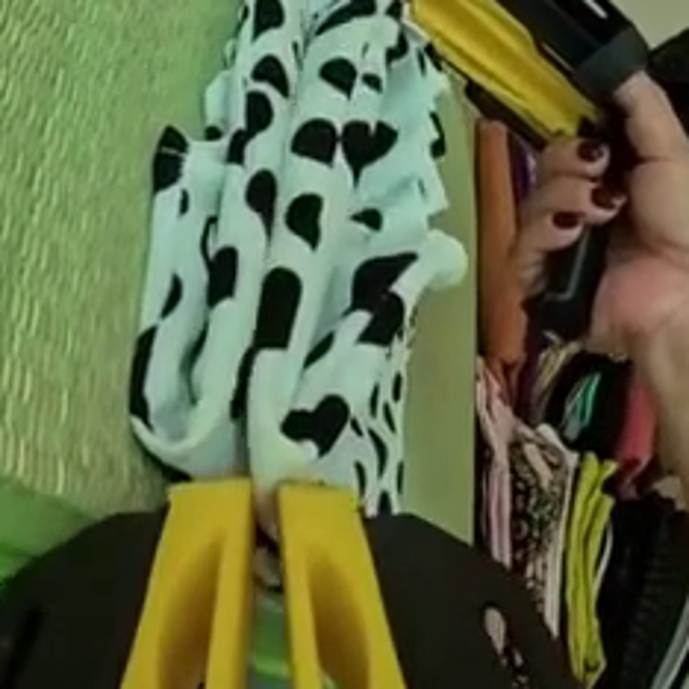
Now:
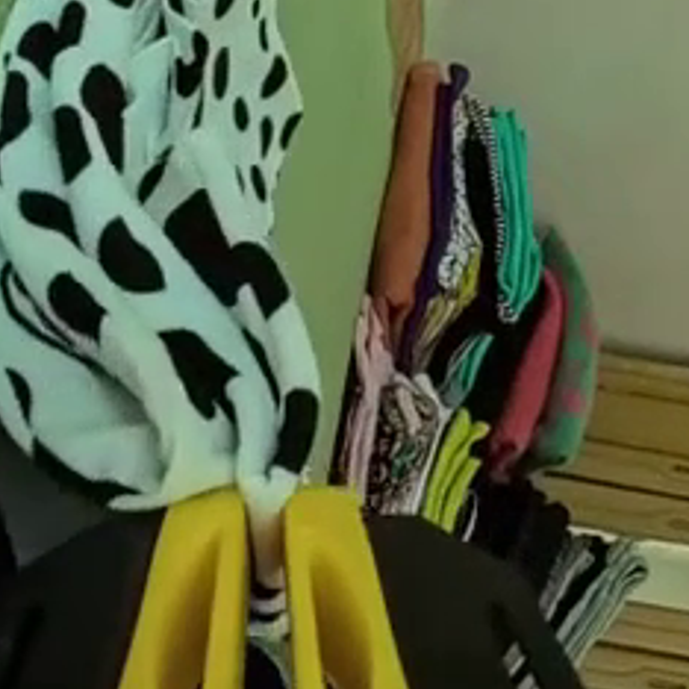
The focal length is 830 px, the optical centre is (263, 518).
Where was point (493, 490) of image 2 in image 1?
[625, 512]
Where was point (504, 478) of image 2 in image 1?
[633, 495]
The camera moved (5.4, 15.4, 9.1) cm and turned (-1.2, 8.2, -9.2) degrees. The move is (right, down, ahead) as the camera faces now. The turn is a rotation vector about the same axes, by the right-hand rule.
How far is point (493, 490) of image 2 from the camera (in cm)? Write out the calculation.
In image 1: (625, 512)
Lens distortion: too large to triangulate
Estimated depth ≈ 246.3 cm
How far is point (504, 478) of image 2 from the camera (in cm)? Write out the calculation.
In image 1: (633, 495)
Lens distortion: too large to triangulate
Estimated depth ≈ 251.4 cm
